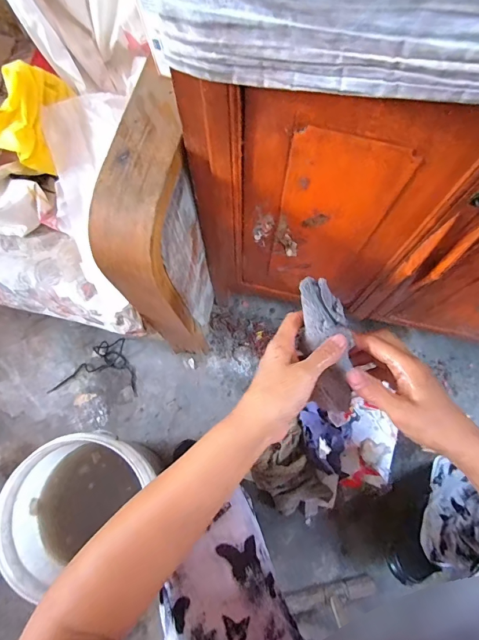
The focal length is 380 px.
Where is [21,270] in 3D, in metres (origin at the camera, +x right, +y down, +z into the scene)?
(-0.376, -0.085, 0.649)

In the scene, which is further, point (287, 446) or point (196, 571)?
point (287, 446)

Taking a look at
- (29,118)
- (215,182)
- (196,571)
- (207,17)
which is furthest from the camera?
(29,118)

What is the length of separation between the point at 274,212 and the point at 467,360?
686 mm

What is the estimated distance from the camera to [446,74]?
25.5 centimetres

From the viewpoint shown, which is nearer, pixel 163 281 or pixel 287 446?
pixel 163 281

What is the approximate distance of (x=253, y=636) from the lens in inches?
14.33

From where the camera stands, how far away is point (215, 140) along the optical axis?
39.0 cm

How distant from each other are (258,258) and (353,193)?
23.7cm

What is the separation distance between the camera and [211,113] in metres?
0.356

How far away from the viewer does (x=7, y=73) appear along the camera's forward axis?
0.602 meters

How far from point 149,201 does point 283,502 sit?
0.676 metres

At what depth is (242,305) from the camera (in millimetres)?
944

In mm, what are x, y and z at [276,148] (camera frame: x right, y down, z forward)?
(38, -175, 384)

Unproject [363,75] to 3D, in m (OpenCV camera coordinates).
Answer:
(0.091, -0.179, 0.275)

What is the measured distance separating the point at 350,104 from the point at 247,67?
3.63 inches

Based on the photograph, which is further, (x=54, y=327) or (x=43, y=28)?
(x=54, y=327)

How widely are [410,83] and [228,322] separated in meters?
0.704

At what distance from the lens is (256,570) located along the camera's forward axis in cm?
38.5

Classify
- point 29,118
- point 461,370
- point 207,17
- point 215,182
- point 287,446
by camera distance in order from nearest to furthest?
point 207,17, point 215,182, point 29,118, point 287,446, point 461,370

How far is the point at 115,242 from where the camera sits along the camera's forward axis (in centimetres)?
42.3

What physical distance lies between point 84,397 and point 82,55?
70.3 centimetres

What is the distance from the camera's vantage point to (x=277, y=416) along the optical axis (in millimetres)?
342
